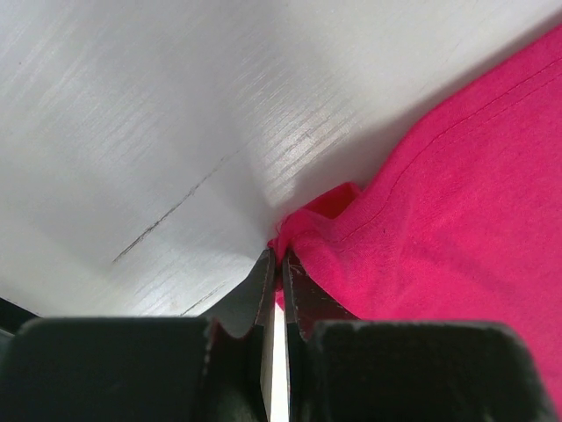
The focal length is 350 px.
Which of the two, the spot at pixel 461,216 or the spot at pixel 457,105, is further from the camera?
The spot at pixel 461,216.
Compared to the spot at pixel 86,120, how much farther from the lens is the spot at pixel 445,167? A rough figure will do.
0.03 m.
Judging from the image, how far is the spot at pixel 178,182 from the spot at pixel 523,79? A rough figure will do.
0.14 m.
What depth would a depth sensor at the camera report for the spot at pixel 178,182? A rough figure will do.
0.13 m.
